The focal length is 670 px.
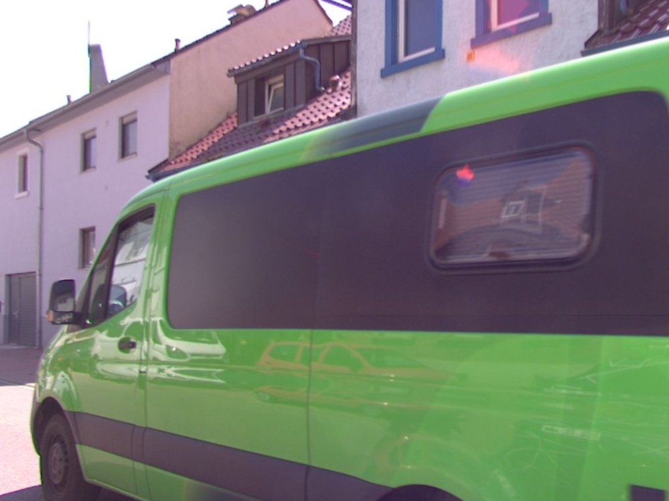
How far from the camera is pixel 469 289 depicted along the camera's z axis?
7.69 feet

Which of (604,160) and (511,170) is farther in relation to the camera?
(511,170)

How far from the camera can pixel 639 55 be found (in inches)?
77.9

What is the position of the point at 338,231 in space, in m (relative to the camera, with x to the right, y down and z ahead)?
(0.03, -0.08, 2.91)

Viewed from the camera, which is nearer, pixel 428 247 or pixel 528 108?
pixel 528 108

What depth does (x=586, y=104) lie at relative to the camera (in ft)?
6.81

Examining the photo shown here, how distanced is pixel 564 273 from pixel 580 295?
0.27 feet

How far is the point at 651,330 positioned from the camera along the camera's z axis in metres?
1.74

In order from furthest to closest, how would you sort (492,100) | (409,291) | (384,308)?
(384,308)
(409,291)
(492,100)

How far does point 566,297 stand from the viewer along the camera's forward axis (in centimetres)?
201

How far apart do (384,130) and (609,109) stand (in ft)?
3.35

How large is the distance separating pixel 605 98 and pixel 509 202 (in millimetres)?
438

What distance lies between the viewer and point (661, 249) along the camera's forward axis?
1839 mm

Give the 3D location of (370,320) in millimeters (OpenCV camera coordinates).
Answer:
(148, 270, 2632)

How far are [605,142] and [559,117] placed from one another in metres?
0.17

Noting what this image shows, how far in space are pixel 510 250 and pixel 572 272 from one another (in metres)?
0.22

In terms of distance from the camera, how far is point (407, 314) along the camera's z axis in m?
2.47

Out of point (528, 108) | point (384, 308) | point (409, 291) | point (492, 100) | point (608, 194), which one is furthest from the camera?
point (384, 308)

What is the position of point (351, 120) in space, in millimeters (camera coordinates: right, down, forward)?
(88, -556, 2993)

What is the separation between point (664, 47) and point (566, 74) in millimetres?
338

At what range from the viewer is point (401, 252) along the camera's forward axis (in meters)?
2.55

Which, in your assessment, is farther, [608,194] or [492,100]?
[492,100]

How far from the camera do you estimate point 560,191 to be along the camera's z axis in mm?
2057
